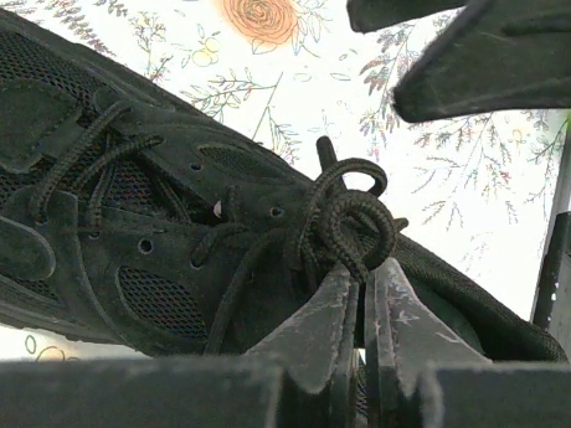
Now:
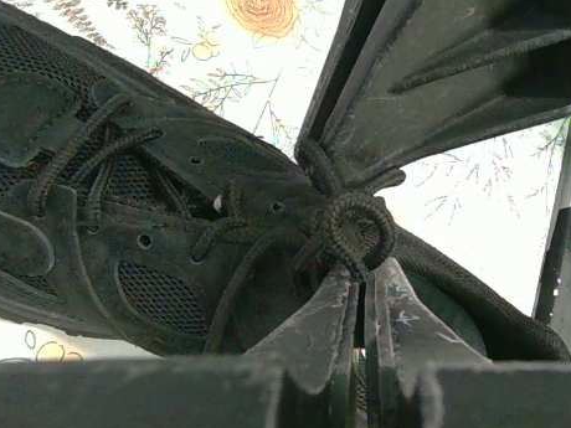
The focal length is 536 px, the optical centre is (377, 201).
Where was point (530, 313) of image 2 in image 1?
[528, 318]
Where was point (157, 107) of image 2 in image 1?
[157, 113]
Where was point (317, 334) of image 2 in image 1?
on the gripper
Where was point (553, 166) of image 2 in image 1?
[550, 171]
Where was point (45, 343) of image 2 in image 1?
[45, 347]
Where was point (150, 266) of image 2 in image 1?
[151, 271]
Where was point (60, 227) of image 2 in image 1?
[61, 233]
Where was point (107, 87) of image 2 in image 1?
[108, 94]
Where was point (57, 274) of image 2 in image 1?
[58, 279]
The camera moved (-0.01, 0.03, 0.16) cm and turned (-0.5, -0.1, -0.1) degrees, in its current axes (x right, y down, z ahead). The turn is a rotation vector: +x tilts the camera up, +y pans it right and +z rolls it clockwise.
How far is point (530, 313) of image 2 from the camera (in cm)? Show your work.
In image 1: (528, 318)
Lens distortion: small
With the camera's turn undone = (528, 318) rotated by (0.5, 0.1, 0.1) degrees = (529, 313)
Shift in x = 529 − 530 = -1 px, too small to triangulate
Estimated depth ≈ 33.8 cm
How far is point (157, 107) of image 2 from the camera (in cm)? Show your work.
In image 1: (157, 113)
Lens distortion: small
With the camera's turn undone = (157, 113) rotated by (0.5, 0.1, 0.1) degrees = (158, 108)
Shift in x = 158 − 157 = 1 px, too small to triangulate
Estimated depth ≈ 17.3 cm
